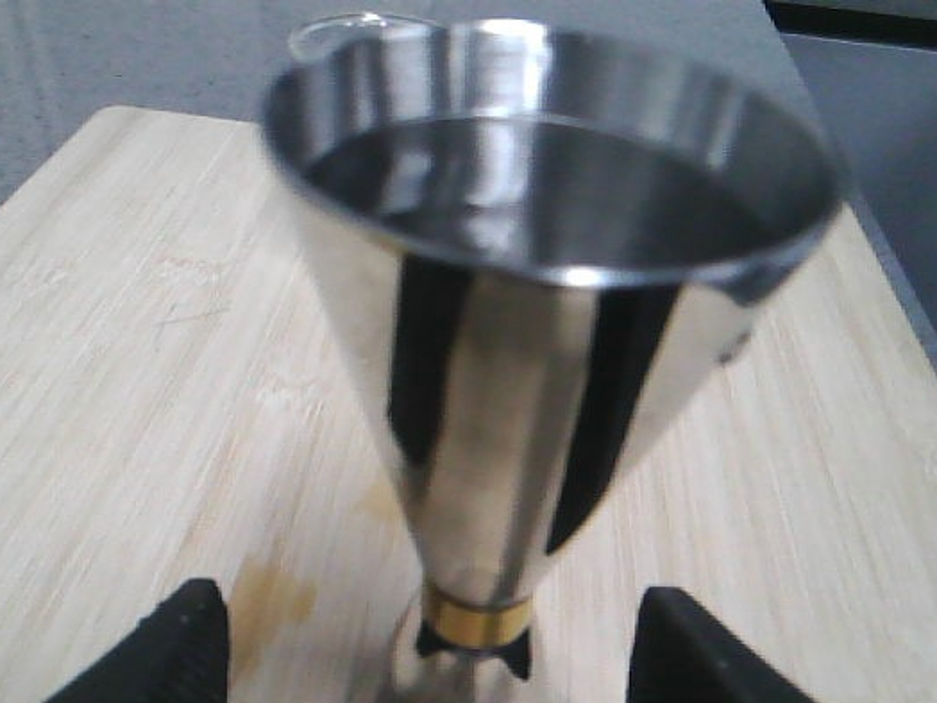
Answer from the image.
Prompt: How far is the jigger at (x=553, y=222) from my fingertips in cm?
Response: 5.7 centimeters

